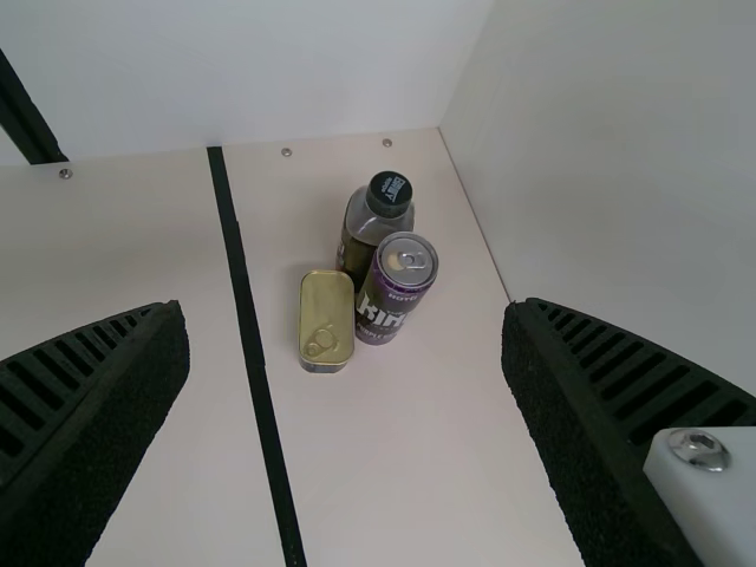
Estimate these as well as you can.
Prompt: the can seen at (395, 289) how wide
In cm, please. Answer in JSON.
Response: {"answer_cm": 5}

Prompt: camera to the tin seen at (326, 319) distance pls
In cm, please. Answer in JSON.
Response: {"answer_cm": 47}

Prompt: Distance from the tin seen at (326, 319) to the bottle seen at (372, 225), in cm? Answer in JSON.
Response: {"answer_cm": 11}

